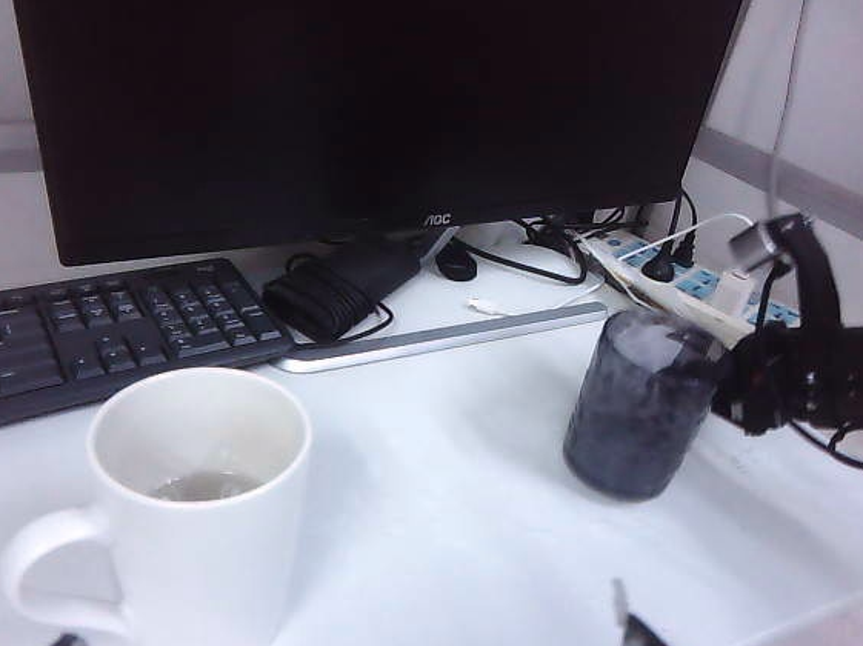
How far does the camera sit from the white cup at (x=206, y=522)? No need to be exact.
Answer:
0.25 m
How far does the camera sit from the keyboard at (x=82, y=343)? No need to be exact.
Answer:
0.47 m
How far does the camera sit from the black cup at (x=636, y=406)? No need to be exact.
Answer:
0.40 m
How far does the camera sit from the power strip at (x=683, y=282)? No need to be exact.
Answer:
0.78 m
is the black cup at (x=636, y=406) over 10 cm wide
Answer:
no
